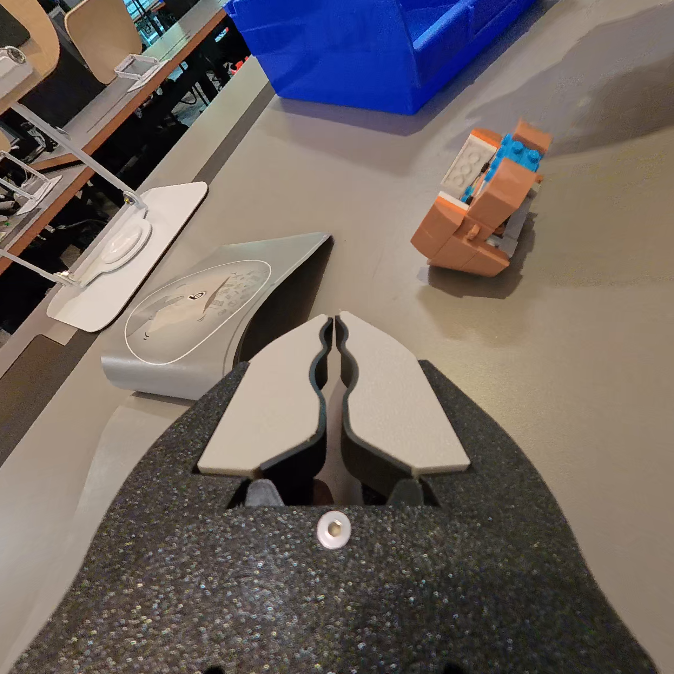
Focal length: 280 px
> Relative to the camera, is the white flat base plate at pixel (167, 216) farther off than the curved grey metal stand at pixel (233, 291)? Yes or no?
yes
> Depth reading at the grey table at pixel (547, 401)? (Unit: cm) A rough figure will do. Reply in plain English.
About 13 centimetres from the camera.
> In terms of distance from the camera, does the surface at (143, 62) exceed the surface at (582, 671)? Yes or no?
yes
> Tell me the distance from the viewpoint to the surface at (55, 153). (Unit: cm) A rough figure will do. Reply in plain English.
It's 134 centimetres away.
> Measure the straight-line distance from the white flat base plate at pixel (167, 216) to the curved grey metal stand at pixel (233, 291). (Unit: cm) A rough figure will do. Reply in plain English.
Just about 26 centimetres.
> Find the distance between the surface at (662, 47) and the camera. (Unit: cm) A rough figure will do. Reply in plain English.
That's 20 centimetres.
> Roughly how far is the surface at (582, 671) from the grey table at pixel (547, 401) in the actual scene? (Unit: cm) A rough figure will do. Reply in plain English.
approx 11 centimetres
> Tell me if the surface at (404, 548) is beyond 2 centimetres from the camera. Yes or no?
yes
